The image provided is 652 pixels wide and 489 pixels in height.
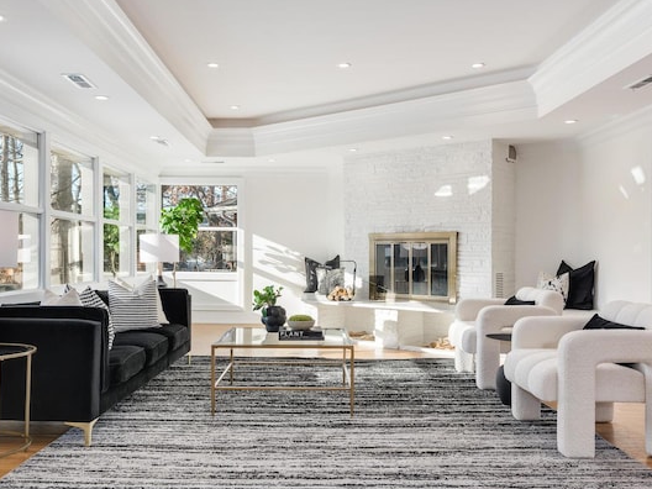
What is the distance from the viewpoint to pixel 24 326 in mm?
3385

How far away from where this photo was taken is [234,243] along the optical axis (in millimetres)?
9386

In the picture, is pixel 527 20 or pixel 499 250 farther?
pixel 499 250

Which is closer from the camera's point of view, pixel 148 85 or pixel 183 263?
pixel 148 85

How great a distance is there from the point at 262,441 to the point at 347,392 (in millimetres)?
1360

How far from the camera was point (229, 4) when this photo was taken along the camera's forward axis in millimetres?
4145

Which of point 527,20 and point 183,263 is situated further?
point 183,263

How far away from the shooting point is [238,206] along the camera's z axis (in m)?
9.33

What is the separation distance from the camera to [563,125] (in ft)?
20.3

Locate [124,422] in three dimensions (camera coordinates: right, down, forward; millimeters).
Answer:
(-1256, 1110, 3787)

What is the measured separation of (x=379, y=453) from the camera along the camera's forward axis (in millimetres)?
3253

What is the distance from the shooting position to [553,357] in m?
3.66

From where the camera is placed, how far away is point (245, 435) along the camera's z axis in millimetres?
3568

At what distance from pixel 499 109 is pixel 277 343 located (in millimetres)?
3331

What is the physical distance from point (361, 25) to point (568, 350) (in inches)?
106

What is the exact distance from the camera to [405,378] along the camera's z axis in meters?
5.22

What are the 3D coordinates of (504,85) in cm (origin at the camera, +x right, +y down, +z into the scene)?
(167, -148, 591)

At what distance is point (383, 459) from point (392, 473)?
202 millimetres

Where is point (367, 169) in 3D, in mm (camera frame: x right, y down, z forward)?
(511, -926, 7753)

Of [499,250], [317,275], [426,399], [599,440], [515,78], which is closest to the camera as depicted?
[599,440]

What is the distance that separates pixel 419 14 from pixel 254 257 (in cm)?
549

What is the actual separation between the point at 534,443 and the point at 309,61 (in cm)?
354

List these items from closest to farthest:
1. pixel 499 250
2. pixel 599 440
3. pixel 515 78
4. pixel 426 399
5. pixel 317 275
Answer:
pixel 599 440 → pixel 426 399 → pixel 515 78 → pixel 499 250 → pixel 317 275
